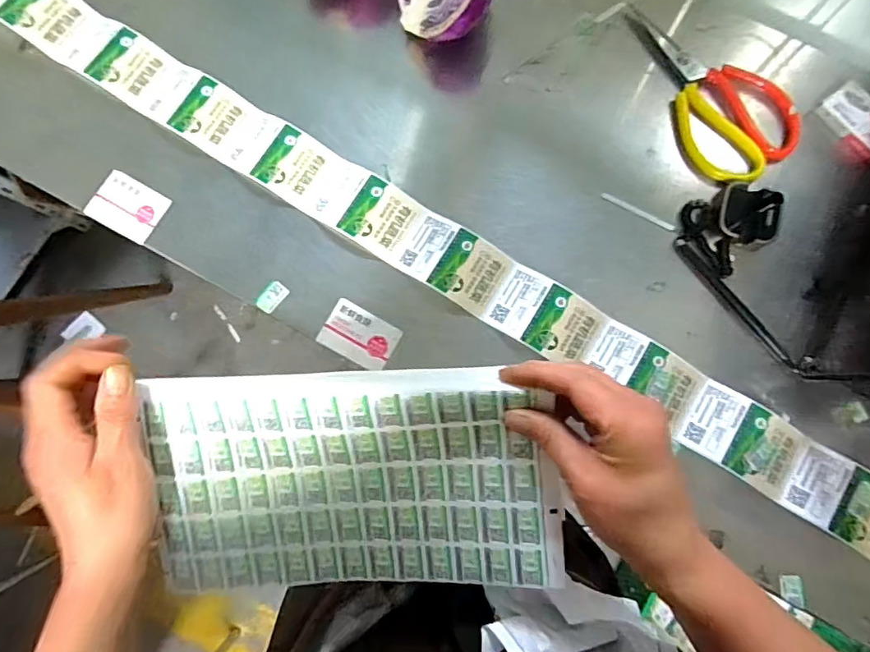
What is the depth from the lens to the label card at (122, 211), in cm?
44.5
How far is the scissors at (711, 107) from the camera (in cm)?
45.9
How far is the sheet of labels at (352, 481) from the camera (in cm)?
34.1
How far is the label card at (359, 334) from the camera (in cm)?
42.9
